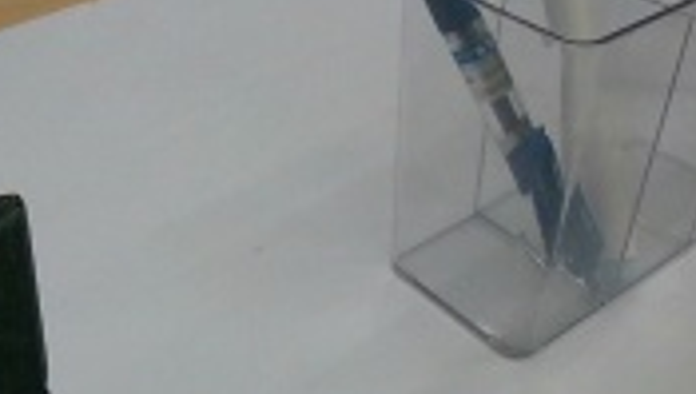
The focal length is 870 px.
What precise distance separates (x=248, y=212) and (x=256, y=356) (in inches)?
2.78

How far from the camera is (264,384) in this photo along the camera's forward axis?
0.249 m

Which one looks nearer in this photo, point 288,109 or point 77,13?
point 288,109

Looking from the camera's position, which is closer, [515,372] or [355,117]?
[515,372]

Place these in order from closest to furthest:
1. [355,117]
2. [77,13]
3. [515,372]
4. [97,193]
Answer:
[515,372] → [97,193] → [355,117] → [77,13]

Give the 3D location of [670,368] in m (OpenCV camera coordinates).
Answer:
(0.096, 0.051, 0.254)

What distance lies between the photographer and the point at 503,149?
22.6cm

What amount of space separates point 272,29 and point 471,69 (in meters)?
0.224

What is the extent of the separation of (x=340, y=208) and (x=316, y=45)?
0.416 ft

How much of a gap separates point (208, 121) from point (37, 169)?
0.071m

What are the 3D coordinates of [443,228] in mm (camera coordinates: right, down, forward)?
(28, 10, 258)

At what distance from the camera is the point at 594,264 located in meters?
0.252

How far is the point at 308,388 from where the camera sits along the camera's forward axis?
0.815ft

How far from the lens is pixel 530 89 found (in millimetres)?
210

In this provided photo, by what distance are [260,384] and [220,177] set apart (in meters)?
0.106

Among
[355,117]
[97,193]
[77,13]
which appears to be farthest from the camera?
[77,13]

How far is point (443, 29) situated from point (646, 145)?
2.47 inches

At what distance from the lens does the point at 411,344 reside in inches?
10.31

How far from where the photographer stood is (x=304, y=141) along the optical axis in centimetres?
35.2

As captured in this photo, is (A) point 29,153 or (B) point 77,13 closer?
(A) point 29,153

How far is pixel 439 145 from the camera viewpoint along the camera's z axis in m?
0.243

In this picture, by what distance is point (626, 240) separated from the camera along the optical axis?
0.849 feet

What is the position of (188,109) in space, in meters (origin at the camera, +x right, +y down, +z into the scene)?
(-0.068, -0.036, 0.372)
